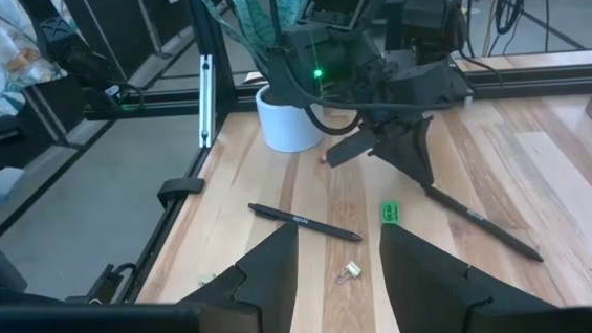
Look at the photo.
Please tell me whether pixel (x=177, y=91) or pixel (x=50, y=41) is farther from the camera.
pixel (x=177, y=91)

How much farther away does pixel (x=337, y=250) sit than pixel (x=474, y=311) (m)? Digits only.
0.299

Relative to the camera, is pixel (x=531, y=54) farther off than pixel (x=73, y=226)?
no

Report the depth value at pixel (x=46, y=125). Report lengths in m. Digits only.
2.237

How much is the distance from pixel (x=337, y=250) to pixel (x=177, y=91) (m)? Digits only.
0.495

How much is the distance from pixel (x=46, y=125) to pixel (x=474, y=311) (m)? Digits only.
2.737

